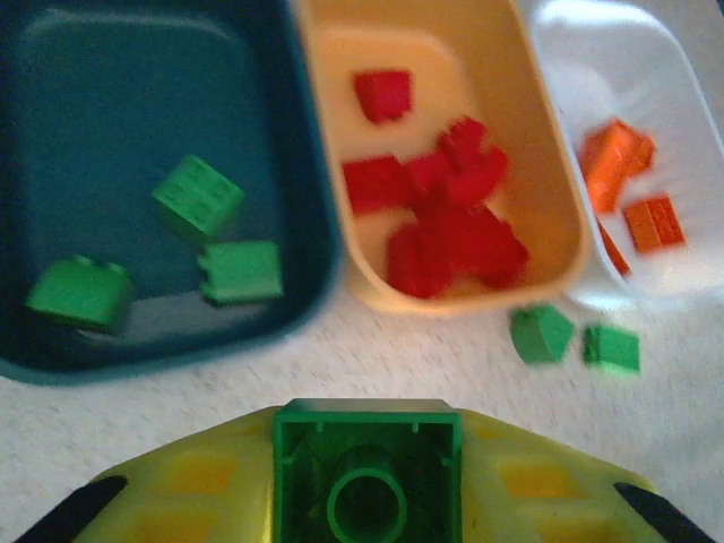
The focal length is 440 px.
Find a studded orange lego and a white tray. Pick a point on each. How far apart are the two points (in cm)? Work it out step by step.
Studded orange lego: pixel (654, 226), depth ≈ 35.7 cm
White tray: pixel (612, 62), depth ≈ 39.2 cm
Offset in the image plane ≈ 15.2 cm
Depth offset = 39.2 - 35.7 = 3.5 cm
Straight-line distance = √(offset in the image plane² + depth offset²) = √(15.2² + 3.5²) = 15.6 cm
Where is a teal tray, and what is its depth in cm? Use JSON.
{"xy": [117, 89], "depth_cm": 26.5}
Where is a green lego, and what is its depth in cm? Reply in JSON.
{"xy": [197, 200], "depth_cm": 22.6}
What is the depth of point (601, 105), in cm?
40.0
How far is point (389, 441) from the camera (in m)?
0.078
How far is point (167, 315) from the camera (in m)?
0.244
